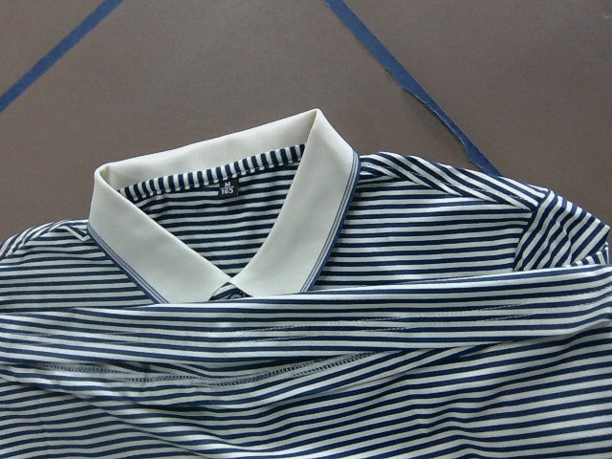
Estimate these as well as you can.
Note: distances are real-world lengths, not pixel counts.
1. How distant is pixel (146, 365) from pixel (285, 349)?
8.2 centimetres
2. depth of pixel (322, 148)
26.3 centimetres
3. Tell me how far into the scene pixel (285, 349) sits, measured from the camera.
24.1 centimetres
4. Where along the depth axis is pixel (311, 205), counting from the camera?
26.3 centimetres
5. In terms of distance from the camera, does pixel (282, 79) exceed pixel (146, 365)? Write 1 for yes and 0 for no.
1
